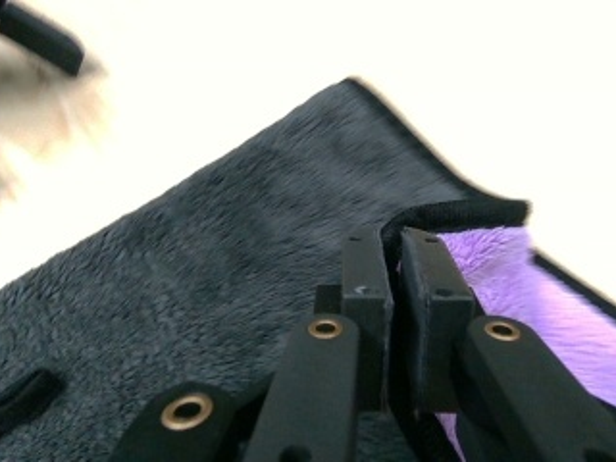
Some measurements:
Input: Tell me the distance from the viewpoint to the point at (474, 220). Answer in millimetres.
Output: About 141 millimetres.
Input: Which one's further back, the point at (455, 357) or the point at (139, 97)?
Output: The point at (139, 97), by depth.
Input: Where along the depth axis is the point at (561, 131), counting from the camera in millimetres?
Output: I'd estimate 193 millimetres.
